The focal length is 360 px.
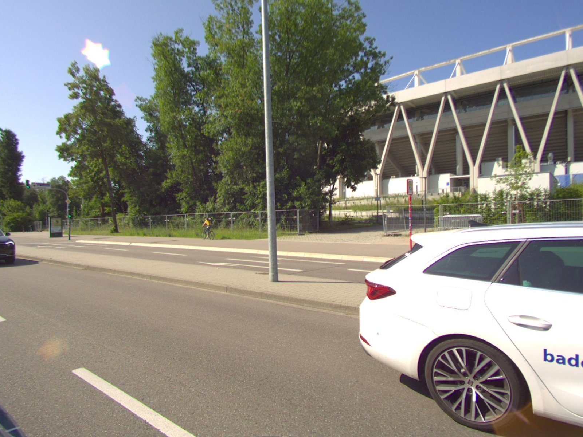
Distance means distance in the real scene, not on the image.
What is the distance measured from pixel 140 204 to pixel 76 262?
3391cm

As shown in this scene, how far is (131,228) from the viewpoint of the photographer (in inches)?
1816

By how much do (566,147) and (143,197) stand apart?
7103cm

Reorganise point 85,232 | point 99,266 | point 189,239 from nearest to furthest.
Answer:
point 99,266 < point 189,239 < point 85,232

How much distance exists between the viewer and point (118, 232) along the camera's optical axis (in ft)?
151

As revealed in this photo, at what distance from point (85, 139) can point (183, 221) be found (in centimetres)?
1552

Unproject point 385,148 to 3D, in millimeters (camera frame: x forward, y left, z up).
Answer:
(69721, -17585, 12850)

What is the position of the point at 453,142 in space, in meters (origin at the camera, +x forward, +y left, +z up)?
(73.32, -31.72, 14.62)

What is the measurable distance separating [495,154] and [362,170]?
147ft

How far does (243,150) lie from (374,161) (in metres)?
18.7

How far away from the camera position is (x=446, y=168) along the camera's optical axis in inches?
3191

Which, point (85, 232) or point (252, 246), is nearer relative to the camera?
point (252, 246)

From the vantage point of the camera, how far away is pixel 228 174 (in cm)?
3549

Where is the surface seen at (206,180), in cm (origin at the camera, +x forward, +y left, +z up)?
(3866, 924, 401)

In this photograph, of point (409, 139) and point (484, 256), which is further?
point (409, 139)

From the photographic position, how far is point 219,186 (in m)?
33.7

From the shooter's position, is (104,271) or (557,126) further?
(557,126)

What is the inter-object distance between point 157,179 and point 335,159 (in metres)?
21.6

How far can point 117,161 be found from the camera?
49323 millimetres

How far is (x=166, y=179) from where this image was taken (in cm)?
4226

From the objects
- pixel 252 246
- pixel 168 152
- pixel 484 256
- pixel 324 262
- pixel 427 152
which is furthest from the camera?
pixel 427 152

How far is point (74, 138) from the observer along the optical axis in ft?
136

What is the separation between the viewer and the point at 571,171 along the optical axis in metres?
54.1
